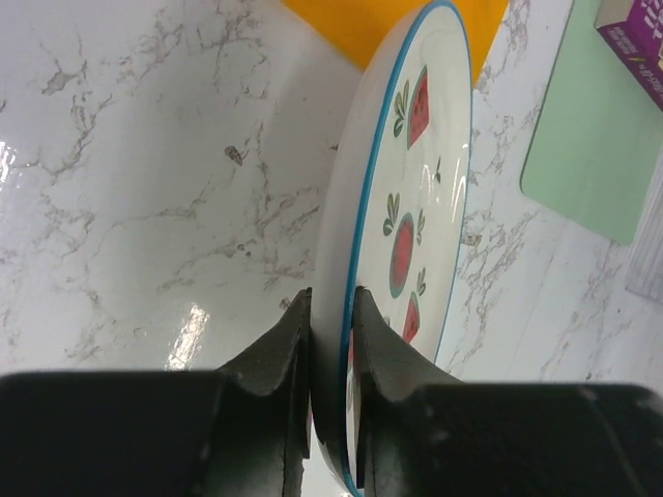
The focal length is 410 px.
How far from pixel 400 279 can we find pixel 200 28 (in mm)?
150

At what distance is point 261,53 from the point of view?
0.626 ft

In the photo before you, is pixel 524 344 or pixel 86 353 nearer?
pixel 86 353

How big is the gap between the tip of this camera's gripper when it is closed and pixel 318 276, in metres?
0.042

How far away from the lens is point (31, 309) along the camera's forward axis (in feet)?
0.534

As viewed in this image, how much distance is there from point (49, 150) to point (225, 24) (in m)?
0.091

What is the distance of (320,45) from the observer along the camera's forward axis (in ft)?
0.674

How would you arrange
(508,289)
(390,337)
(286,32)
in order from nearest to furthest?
1. (390,337)
2. (286,32)
3. (508,289)

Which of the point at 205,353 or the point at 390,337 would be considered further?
the point at 205,353

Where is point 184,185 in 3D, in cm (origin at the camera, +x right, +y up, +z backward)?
(-7.0, 2.9, -18.5)

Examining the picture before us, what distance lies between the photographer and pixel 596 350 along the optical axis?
446 mm

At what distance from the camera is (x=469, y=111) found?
229mm

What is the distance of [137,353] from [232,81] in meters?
0.134

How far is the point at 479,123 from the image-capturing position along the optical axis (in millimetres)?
276

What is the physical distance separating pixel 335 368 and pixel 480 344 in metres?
0.255

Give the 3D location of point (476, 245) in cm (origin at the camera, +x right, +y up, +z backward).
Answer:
(10.3, 0.3, -30.1)

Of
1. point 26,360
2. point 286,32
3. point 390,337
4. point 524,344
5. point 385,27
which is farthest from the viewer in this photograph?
point 524,344

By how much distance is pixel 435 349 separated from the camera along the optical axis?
10.53 inches

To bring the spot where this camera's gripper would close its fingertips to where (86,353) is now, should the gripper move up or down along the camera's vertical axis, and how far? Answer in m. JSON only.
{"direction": "down", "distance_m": 0.027}

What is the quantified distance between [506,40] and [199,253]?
24.5 cm

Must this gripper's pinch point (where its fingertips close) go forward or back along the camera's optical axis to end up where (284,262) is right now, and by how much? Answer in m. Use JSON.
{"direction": "forward", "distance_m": 0.070}

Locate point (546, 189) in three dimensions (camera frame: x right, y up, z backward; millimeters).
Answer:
(173, 50, -334)

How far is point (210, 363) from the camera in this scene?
0.683 ft

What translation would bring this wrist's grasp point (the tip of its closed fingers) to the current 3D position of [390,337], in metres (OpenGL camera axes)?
(0.014, -0.002, 0.051)

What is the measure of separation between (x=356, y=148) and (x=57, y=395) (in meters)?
0.090

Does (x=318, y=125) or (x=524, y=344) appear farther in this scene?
(x=524, y=344)

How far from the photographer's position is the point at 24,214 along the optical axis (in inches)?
6.12
